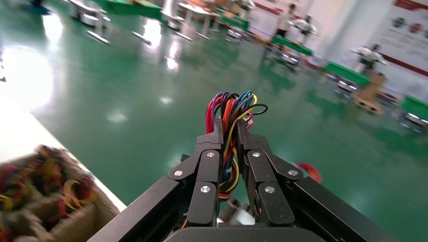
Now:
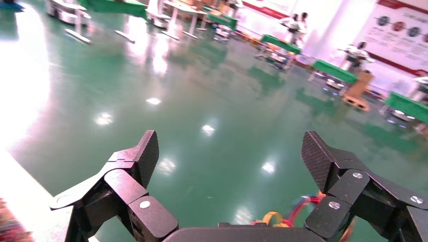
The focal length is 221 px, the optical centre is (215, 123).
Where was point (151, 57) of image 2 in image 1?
[165, 57]
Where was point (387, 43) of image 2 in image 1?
[403, 45]
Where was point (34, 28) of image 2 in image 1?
[58, 30]
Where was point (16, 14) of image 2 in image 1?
[43, 17]
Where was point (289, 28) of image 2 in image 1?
[301, 30]
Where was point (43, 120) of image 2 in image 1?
[67, 115]
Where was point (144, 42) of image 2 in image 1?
[158, 43]
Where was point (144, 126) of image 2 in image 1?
[156, 123]
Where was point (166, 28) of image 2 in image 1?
[180, 30]
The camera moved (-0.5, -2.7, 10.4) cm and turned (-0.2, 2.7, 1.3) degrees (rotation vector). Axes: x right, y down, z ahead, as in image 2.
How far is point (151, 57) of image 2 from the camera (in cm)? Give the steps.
Same point in image 1: (165, 57)
Lens distortion: small
Corrected for the turn = (165, 57) rotated by (0.2, -2.7, -1.3) degrees = (152, 57)
Parallax in x = 152 − 151 = 1 px, too small to triangulate
Estimated depth ≈ 359.7 cm
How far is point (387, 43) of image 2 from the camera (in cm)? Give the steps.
Same point in image 1: (403, 45)
Lens distortion: small
Corrected for the turn = (403, 45) rotated by (0.2, -2.7, -1.3) degrees = (384, 43)
Parallax in x = 384 − 387 = -3 px, too small to triangulate
Estimated depth ≈ 591.8 cm
